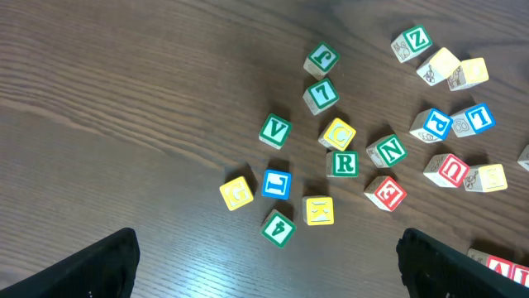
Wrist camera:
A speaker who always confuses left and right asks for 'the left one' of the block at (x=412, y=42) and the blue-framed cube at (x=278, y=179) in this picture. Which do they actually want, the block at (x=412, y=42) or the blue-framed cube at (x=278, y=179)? the block
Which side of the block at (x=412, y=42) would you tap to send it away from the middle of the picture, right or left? left
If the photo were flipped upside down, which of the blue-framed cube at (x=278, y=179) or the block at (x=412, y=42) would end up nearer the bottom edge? the block
